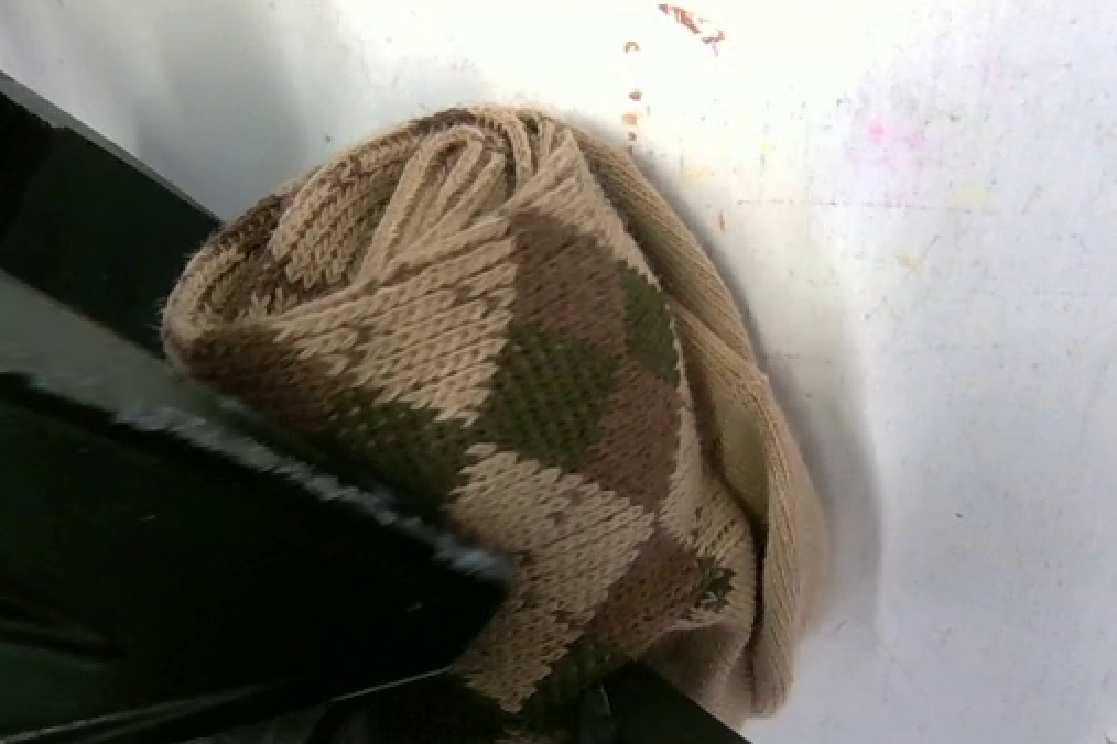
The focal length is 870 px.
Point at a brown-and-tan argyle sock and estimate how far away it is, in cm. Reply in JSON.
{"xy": [527, 412], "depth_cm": 8.8}
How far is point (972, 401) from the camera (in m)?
0.102
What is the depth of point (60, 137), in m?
0.131
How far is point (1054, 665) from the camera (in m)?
0.113
